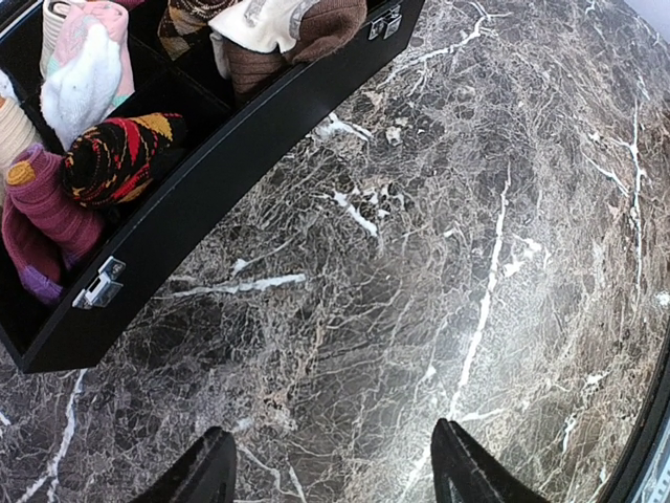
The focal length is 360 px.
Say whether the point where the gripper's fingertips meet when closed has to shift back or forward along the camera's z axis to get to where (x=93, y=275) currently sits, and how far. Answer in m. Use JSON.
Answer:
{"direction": "forward", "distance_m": 0.047}

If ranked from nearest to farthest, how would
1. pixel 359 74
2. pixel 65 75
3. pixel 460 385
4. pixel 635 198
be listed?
pixel 65 75
pixel 460 385
pixel 359 74
pixel 635 198

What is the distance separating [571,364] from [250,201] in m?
0.267

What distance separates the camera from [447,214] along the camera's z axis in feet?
0.794

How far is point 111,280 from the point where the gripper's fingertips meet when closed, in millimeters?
120

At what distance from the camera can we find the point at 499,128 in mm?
265

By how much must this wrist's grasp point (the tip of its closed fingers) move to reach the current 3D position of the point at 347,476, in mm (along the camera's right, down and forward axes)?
(11, 86, 104)

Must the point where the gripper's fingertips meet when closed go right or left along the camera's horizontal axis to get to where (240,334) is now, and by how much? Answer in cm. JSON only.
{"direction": "left", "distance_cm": 5.5}

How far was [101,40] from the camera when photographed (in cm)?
13.9

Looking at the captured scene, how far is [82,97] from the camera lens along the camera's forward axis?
0.461 feet

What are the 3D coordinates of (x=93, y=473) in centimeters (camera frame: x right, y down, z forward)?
(-16.1, 15.2, 17.9)

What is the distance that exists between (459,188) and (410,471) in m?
0.199

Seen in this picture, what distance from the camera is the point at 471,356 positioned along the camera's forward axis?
22.0 centimetres

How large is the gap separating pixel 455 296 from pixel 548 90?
9.34 inches

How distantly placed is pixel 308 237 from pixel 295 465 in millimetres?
146

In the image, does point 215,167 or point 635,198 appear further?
point 635,198

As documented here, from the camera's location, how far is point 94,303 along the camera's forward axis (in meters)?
0.139

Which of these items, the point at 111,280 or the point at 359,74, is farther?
the point at 359,74

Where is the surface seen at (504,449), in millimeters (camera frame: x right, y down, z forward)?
(125, 138, 207)

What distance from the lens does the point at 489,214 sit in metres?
0.245

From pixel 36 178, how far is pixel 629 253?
435mm

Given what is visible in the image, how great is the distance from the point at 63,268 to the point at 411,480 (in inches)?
10.29

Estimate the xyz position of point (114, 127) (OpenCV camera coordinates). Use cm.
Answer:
(-9.8, -5.8, 13.9)

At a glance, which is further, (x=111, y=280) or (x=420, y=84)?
(x=420, y=84)

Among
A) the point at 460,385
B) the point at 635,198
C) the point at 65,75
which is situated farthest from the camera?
the point at 635,198

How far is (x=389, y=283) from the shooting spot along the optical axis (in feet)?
0.745

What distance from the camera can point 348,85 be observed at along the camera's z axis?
9.40 inches
